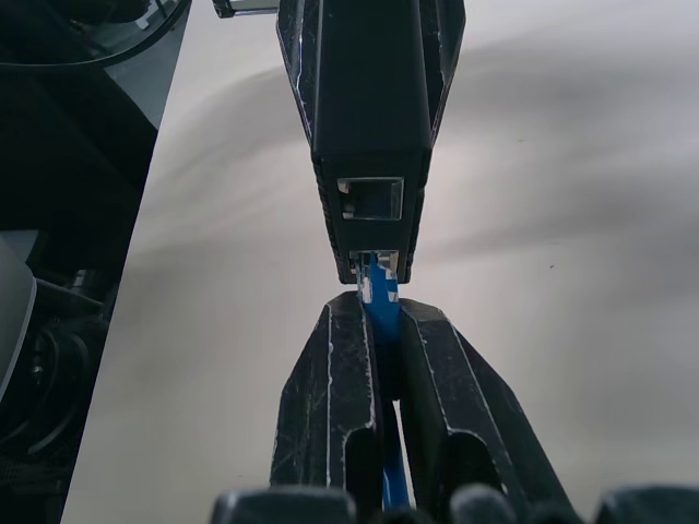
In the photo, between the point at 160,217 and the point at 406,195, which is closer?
the point at 406,195

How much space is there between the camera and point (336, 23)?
0.072 meters

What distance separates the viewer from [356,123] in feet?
0.221

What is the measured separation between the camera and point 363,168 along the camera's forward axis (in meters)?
0.069

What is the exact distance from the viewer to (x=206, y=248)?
26.6 centimetres

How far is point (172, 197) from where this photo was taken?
301mm

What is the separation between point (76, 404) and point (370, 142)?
1.073 feet

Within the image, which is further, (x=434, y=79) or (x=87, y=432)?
(x=87, y=432)

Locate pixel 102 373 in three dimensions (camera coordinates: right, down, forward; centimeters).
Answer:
(-14.0, 6.5, 24.7)

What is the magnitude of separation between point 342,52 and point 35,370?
0.313 m

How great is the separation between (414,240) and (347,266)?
0.056 feet

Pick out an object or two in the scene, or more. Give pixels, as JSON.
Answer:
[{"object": "cable", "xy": [378, 287]}]

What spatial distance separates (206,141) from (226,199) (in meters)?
0.066

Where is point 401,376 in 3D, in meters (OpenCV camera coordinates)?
(0.011, 0.022, 0.083)

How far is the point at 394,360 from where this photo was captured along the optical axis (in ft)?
0.275

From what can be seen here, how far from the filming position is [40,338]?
29.7 cm

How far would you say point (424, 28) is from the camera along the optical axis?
8.6cm

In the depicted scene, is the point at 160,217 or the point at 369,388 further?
the point at 160,217
